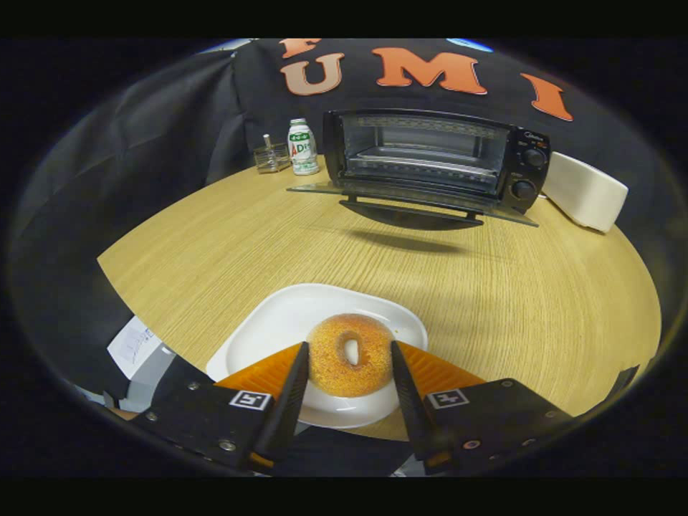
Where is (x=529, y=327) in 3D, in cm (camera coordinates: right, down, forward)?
(16.9, 7.0, 15.5)

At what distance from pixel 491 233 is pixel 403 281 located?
0.554ft

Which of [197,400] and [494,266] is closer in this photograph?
[197,400]

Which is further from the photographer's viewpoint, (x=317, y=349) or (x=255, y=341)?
(x=255, y=341)

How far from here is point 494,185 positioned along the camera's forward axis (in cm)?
29.1

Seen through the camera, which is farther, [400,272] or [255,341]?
[400,272]

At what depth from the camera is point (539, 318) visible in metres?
0.158

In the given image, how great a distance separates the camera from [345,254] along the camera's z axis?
0.270 m

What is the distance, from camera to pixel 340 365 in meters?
0.123

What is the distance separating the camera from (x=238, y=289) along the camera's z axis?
24.0cm

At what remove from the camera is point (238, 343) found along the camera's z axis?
0.170m

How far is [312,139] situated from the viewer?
1.668ft

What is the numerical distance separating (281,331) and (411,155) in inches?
16.46

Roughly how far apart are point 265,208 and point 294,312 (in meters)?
0.287

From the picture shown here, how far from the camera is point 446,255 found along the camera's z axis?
24.9 centimetres

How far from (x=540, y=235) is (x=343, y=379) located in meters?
0.352

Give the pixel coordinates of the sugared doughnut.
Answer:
(350, 355)

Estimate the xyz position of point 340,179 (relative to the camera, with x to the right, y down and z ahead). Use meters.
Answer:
(-0.007, -0.162, 0.402)
